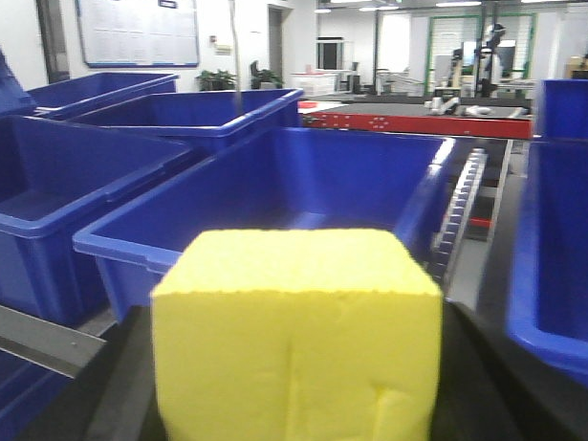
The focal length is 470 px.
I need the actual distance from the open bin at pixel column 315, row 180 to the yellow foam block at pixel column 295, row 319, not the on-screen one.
90.1 centimeters
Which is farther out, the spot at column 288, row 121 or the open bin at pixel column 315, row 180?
the spot at column 288, row 121
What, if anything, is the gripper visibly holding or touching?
It cannot be determined, because a blurry yellow object fills the near foreground and may be either held or part of the gripper.
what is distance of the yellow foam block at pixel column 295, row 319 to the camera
7.9 centimeters
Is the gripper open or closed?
Cannot be determined
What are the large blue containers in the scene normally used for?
They are normally used for storing, sorting or transporting items.
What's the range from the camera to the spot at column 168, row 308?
7.8 centimeters
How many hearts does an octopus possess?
Three hearts
